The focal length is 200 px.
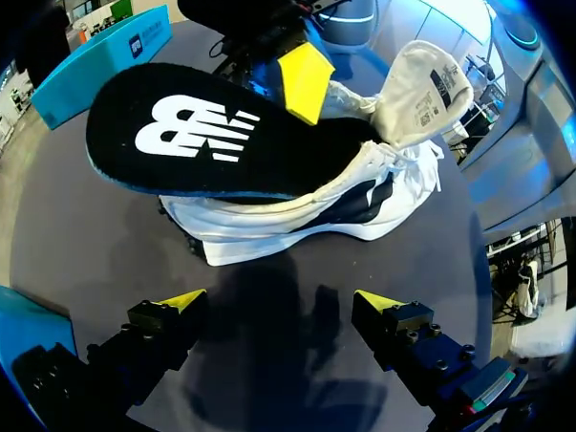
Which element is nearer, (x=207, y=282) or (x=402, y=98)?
(x=402, y=98)

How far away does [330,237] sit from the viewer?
0.195 m

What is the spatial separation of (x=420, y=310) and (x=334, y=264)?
12.0cm

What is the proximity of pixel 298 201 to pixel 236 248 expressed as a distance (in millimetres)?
80

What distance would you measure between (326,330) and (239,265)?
10.0 cm

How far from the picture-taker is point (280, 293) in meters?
0.169

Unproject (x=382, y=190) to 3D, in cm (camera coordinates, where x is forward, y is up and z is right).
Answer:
(15.0, 2.0, 7.7)

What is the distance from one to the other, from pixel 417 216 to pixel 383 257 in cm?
8.3

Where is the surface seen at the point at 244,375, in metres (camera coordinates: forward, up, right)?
(0.136, -0.142, -0.038)

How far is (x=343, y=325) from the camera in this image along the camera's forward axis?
165 mm

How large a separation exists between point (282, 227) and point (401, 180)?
0.395 ft

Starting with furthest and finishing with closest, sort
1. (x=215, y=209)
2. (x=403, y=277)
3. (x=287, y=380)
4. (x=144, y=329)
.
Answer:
(x=403, y=277)
(x=287, y=380)
(x=215, y=209)
(x=144, y=329)

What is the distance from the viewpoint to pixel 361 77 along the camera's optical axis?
33.6 centimetres

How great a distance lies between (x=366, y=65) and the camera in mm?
374

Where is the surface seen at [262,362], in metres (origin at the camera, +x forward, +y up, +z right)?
(0.143, -0.129, -0.022)

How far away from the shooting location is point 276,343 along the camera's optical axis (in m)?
0.152

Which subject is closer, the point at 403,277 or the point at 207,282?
the point at 207,282

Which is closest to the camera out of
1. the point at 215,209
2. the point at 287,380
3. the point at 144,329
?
the point at 144,329

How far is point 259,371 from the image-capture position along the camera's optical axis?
0.139 m

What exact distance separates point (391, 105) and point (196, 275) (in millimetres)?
214

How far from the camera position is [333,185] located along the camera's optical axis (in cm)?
10.1

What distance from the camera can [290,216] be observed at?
0.109 meters

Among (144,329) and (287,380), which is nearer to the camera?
(144,329)
